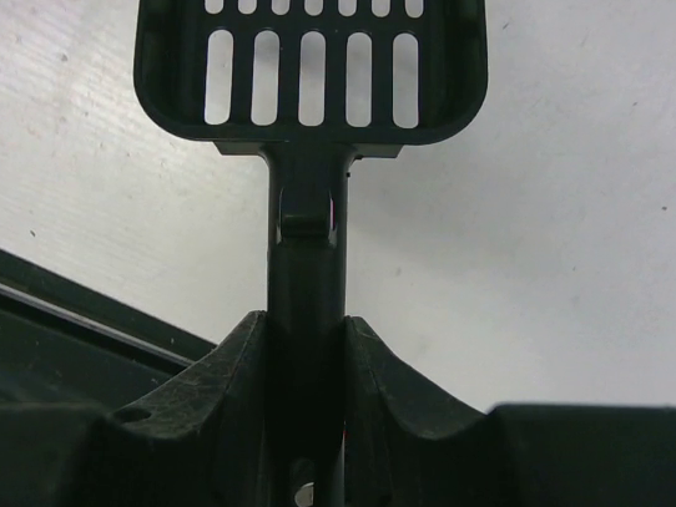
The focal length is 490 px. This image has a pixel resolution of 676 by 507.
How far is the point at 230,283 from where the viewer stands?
269mm

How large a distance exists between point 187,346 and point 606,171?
250 mm

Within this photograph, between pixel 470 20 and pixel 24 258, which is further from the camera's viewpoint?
pixel 24 258

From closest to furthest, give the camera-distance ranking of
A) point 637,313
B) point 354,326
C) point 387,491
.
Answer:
1. point 387,491
2. point 354,326
3. point 637,313

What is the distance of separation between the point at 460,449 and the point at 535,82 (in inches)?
9.20

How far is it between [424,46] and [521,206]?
147mm

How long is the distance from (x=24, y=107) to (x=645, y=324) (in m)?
0.363

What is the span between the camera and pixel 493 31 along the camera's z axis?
8.90 inches

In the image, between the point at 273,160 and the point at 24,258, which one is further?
the point at 24,258

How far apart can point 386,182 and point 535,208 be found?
0.083 m

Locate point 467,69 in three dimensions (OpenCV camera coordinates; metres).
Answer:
(0.035, -0.050, 0.134)

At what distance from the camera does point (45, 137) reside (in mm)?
226

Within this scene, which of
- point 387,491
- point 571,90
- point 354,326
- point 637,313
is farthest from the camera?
point 637,313

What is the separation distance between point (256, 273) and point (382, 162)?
0.090m

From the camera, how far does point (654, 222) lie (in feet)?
0.907

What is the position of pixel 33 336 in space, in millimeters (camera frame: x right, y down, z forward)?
(-176, 48, 272)

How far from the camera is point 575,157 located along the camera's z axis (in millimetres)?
256

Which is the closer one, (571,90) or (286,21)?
(286,21)

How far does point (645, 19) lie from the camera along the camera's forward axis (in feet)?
0.755

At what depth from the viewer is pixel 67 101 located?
0.220 m

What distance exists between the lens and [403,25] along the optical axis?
143 mm

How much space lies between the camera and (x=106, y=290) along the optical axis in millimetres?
263

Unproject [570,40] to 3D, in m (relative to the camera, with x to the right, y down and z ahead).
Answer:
(0.107, -0.098, 0.231)
